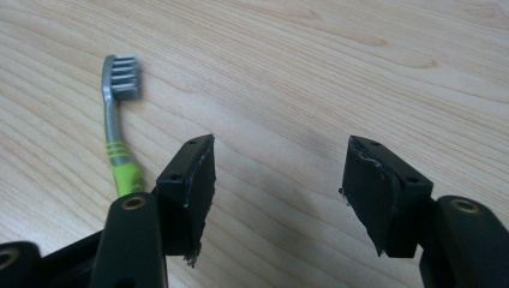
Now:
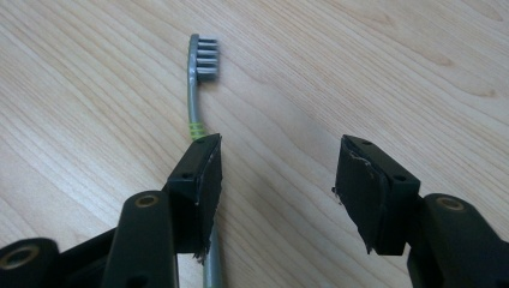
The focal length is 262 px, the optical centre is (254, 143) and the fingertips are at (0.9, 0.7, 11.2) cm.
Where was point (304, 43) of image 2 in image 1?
[230, 48]
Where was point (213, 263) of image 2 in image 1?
out of view
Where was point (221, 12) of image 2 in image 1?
[142, 34]
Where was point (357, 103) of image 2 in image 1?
[295, 95]
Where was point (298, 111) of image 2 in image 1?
[231, 113]
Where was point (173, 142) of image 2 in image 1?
[93, 169]
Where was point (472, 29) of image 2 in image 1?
[398, 10]
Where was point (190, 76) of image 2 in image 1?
[105, 95]
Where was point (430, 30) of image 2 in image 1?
[357, 17]
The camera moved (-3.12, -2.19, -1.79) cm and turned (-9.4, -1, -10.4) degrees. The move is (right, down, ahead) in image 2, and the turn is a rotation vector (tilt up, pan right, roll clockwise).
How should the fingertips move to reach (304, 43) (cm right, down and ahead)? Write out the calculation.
In image 1: (230, 48)
Lens distortion: small
With the camera's turn undone = (230, 48) rotated by (9.4, 1, 10.4) degrees = (256, -7)
Disparity in y = -7 - 43 = -50 px
Pixels from centre = -7 - 143 = -150 px
Depth = (focal length * move down - pixels from centre * move ahead) / disparity = (262 * (-2.19) - (-150) * (-1.79)) / (-50) = (-573.78 - 268.5) / (-50) = -842.28 / (-50) = 16.8 cm
Right of the camera = (x - centre x) * depth / focal length = (304 - 254) * 16.8 / 262 = 3.2 cm
Down from the camera = (y - centre y) * depth / focal length = (43 - 143) * 16.8 / 262 = -6.4 cm
From the fingertips = (right, down, depth) - fingertips = (3.2, -6.4, 16.8) - (0.9, 0.7, 11.2) = (2.3, -7.1, 5.6) cm
Between the fingers? no
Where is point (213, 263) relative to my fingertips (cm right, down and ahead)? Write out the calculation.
In image 1: out of view, so can't triangulate
Depth: about 12.5 cm
Right of the camera = (x - centre x) * depth / focal length = (213 - 254) * 12.5 / 262 = -2.0 cm
Down from the camera = (y - centre y) * depth / focal length = (263 - 143) * 12.5 / 262 = 5.7 cm
From the fingertips = (right, down, depth) - fingertips = (-2.0, 5.7, 12.5) - (0.9, 0.7, 11.2) = (-2.9, 5.0, 1.3) cm
Between the fingers? no
